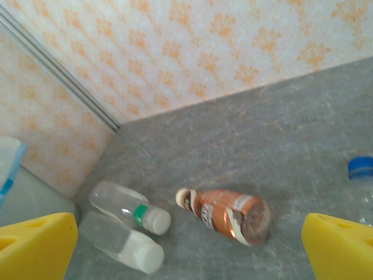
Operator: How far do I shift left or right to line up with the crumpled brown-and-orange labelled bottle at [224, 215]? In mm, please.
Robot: It comes to 45 millimeters right.
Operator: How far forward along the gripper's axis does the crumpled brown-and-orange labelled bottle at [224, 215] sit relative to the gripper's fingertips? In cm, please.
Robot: The crumpled brown-and-orange labelled bottle at [224, 215]: 14.6 centimeters.
